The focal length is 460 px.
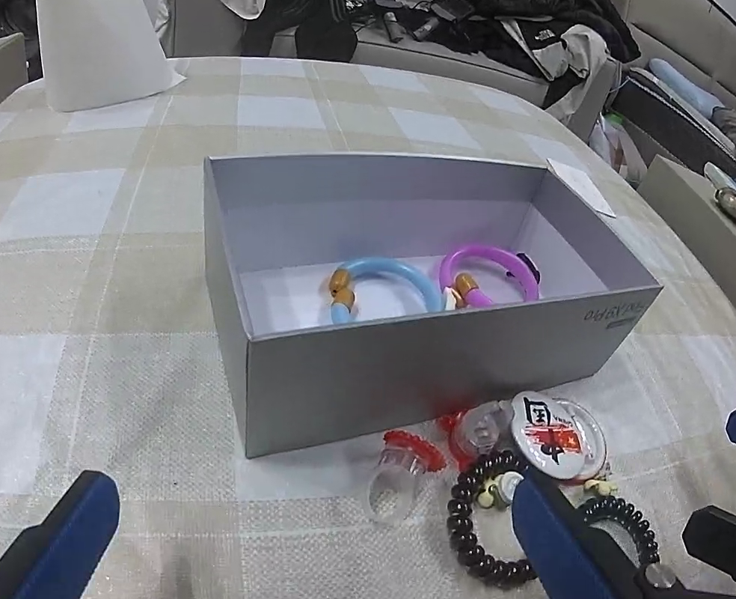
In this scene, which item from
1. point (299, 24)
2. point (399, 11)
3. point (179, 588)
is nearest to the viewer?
point (179, 588)

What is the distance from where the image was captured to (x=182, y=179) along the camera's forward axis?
26.6 centimetres

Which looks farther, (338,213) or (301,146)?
(301,146)

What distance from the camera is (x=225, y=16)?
910 millimetres

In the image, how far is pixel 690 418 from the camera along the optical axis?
0.216m

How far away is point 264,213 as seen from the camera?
0.194m

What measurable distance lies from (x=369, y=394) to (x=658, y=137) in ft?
6.945

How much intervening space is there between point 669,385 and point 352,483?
0.674ft

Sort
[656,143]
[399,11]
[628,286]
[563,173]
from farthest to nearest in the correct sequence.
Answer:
[656,143], [399,11], [563,173], [628,286]

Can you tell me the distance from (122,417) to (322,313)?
9.7 cm

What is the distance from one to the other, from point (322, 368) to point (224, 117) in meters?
0.295

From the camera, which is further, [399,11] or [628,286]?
[399,11]

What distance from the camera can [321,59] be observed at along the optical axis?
1040mm

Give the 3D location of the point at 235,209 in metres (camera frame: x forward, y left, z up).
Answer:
(0.186, 0.055, 0.039)

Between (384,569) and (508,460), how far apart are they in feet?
0.203

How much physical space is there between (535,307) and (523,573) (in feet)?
0.297

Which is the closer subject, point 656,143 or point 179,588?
point 179,588

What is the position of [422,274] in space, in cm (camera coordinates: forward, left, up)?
(22.3, -2.6, 1.2)

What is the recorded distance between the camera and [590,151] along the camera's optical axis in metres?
0.504

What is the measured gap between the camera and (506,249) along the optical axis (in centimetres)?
26.4

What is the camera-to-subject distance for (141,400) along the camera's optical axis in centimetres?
15.4

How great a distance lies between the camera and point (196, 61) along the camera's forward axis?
455 millimetres

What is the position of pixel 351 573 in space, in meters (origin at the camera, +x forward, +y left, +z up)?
(0.127, 0.003, -0.086)
